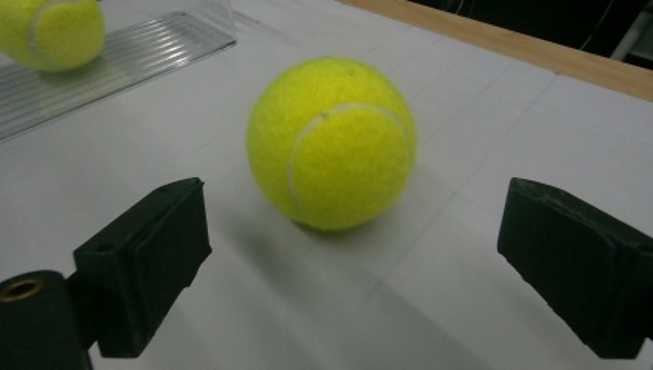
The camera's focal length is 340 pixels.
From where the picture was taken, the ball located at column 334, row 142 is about 0.104 m away.
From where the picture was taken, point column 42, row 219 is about 0.151 m away.
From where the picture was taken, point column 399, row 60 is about 0.248 m away.
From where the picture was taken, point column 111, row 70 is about 0.239 m away.
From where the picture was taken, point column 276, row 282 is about 0.130 m away.
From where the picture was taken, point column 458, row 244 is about 0.141 m away.
